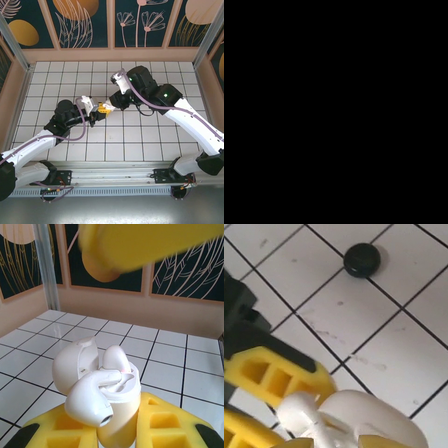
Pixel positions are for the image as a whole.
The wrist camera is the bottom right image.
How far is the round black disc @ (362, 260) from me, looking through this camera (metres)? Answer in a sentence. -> I'd say 0.470 m.
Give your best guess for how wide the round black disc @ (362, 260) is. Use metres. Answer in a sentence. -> I'd estimate 0.048 m.
